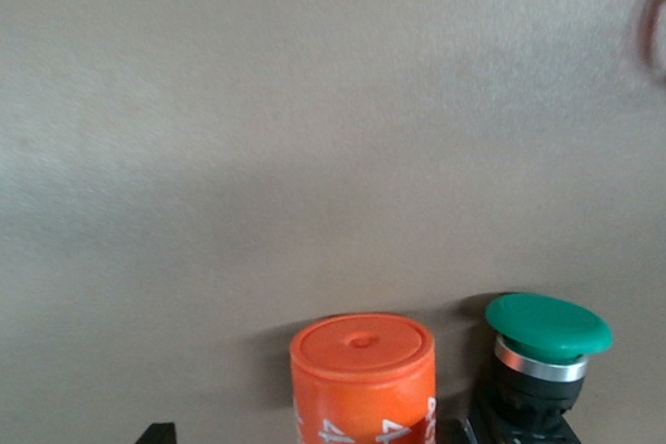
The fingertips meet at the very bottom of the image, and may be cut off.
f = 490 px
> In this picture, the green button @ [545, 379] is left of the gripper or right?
Right.
